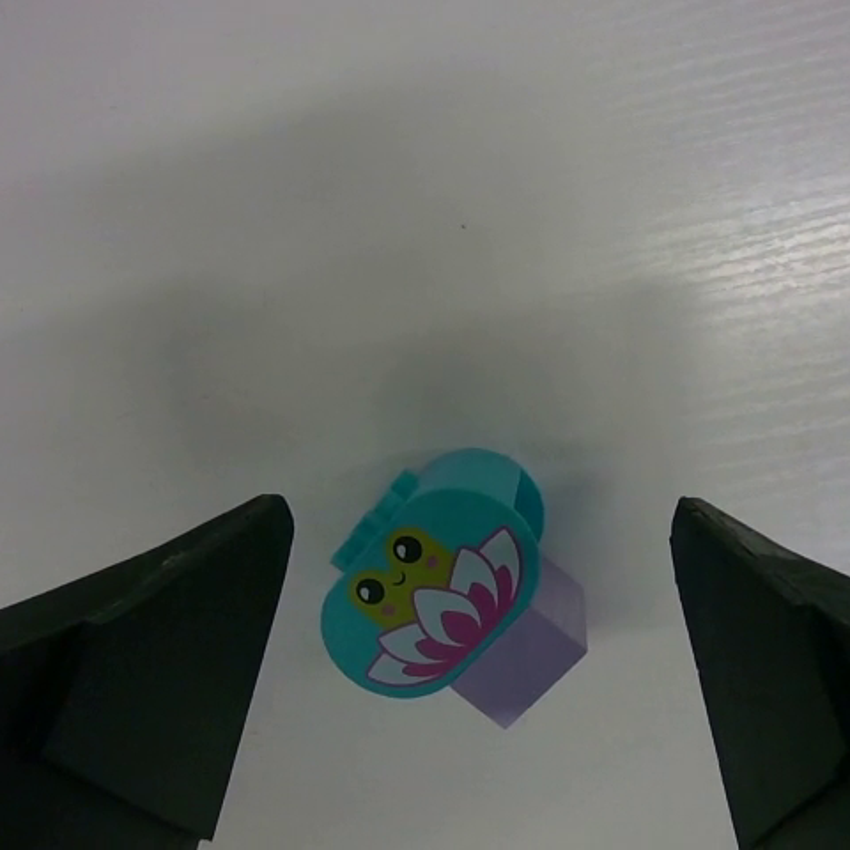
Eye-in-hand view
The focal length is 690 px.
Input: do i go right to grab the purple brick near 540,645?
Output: yes
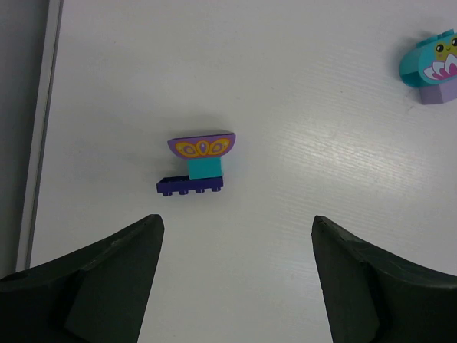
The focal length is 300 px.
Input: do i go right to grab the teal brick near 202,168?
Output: no
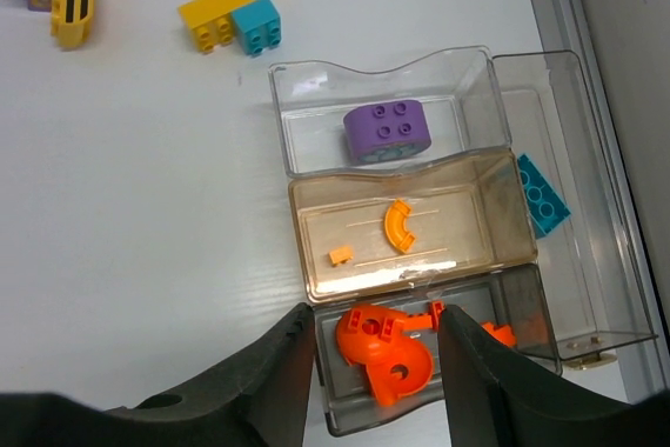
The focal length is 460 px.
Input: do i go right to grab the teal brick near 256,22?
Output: no
